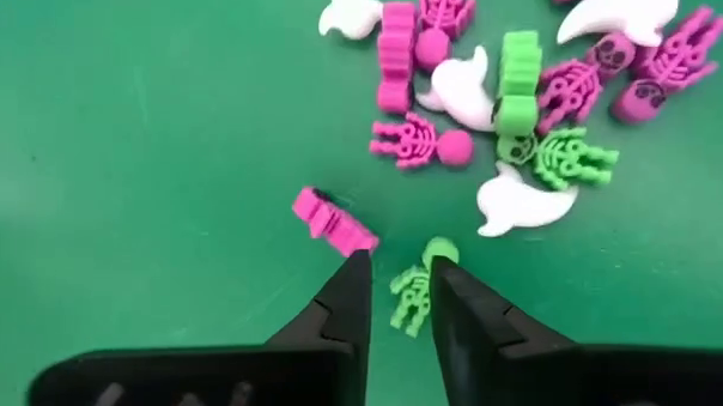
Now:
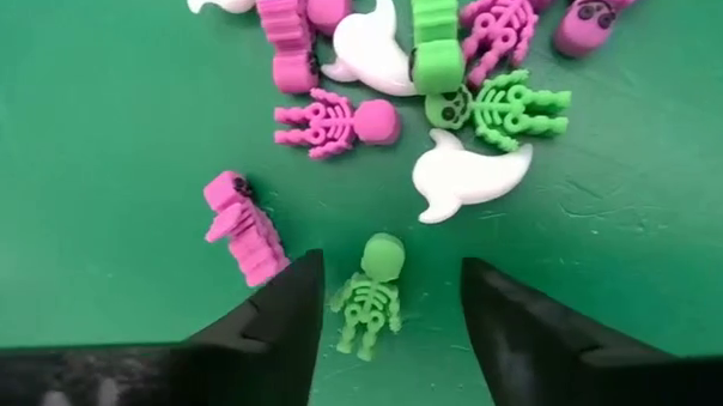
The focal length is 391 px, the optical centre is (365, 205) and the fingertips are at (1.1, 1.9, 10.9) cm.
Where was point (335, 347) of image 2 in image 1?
[389, 321]
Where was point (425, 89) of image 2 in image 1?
[503, 131]
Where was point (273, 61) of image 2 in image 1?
[379, 85]
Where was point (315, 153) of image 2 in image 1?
[401, 164]
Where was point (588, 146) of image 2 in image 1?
[624, 196]
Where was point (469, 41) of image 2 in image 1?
[544, 97]
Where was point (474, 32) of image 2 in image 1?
[548, 91]
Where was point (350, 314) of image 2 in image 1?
[406, 297]
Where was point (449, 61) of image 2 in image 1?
[527, 113]
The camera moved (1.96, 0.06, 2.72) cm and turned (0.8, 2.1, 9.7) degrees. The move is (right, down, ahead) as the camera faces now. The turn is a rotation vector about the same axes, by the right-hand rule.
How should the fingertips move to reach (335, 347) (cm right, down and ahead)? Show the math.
In image 1: (389, 321)
Lens distortion: small
Without the rotation = (389, 321) rotated by (-0.8, -2.1, -9.7) degrees = (394, 322)
Parallax in x = 394 - 335 = 59 px
Pixels from centre = 394 - 365 = 29 px
Depth = (focal length · move right - pixels from centre · move ahead) / parallax = (391 · 1.96 - 29 · 2.72) / 59 = (766.36 - 78.88) / 59 = 687.48 / 59 = 11.7 cm
Right of the camera = (x - centre x) · depth / focal length = (335 - 365) · 11.7 / 391 = -0.9 cm
Down from the camera = (y - centre y) · depth / focal length = (347 - 205) · 11.7 / 391 = 4.2 cm
Offset = (right, down, depth) - fingertips = (-0.9, 4.2, 11.7) - (1.1, 1.9, 10.9) = (-2.0, 2.3, 0.8) cm
Is that point where the fingertips would close? no
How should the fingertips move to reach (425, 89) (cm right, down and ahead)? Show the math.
In image 1: (503, 131)
Lens distortion: small
Without the rotation = (503, 131) rotated by (-0.8, -2.1, -9.7) degrees = (473, 117)
Parallax in x = 473 - 425 = 48 px
Pixels from centre = 473 - 365 = 108 px
Depth = (focal length · move right - pixels from centre · move ahead) / parallax = (391 · 1.96 - 108 · 2.72) / 48 = (766.36 - 293.76) / 48 = 472.6 / 48 = 9.8 cm
Right of the camera = (x - centre x) · depth / focal length = (425 - 365) · 9.8 / 391 = 1.5 cm
Down from the camera = (y - centre y) · depth / focal length = (89 - 205) · 9.8 / 391 = -2.9 cm
Offset = (right, down, depth) - fingertips = (1.5, -2.9, 9.8) - (1.1, 1.9, 10.9) = (0.4, -4.8, -1.1) cm
Is that point where the fingertips would close? no
